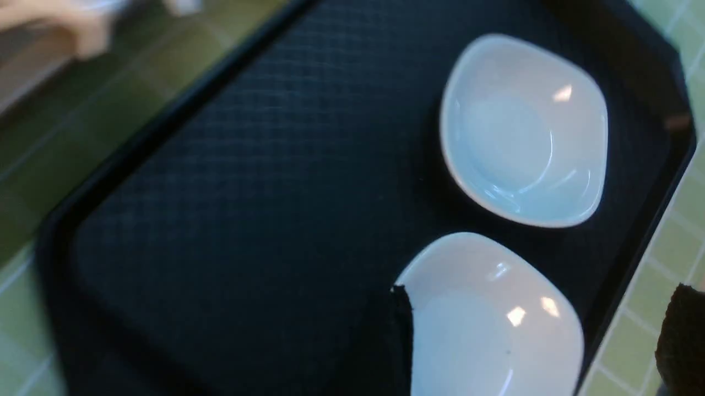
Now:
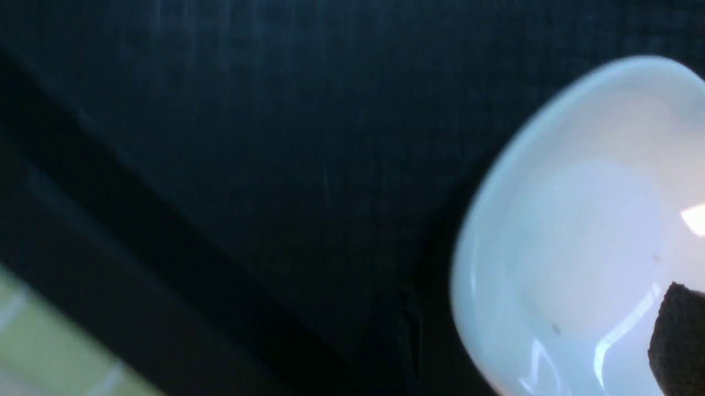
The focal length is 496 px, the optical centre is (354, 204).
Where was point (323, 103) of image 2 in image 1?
[274, 296]
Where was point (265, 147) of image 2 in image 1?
[241, 331]
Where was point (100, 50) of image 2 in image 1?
[134, 291]
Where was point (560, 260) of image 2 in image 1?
[449, 371]
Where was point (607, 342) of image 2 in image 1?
out of view
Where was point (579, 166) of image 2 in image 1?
[443, 305]
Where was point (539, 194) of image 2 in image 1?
[422, 328]
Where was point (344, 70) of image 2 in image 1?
[285, 273]
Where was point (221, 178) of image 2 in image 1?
[214, 357]
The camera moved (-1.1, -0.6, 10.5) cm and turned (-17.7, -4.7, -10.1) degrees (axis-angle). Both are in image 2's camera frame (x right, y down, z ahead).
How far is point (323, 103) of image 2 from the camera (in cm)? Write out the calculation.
Match in image 1: (274, 296)
Lens distortion: small
Without the rotation = (274, 296) rotated by (17.7, 4.7, 10.1) degrees = (315, 130)
Parallax in y = 130 − 103 = 27 px
Pixels from centre = 130 − 204 = -74 px
Depth = (focal length × move down − pixels from centre × move ahead) ÷ parallax = (496 × (-0.6) − (-74) × 10.5) ÷ 27 = (-297.6 − (-777)) ÷ 27 = 479.4 ÷ 27 = 17.8 cm
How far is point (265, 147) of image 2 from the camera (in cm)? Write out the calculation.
Match in image 1: (241, 331)
Lens distortion: small
Without the rotation = (241, 331) rotated by (17.7, 4.7, 10.1) degrees = (279, 158)
Parallax in x = 279 − 265 = 14 px
Pixels from centre = 279 − 354 = -75 px
Depth = (focal length × move right − pixels from centre × move ahead) ÷ parallax = (496 × (-1.1) − (-75) × 10.5) ÷ 14 = (-545.6 − (-787.5)) ÷ 14 = 241.9 ÷ 14 = 17.3 cm
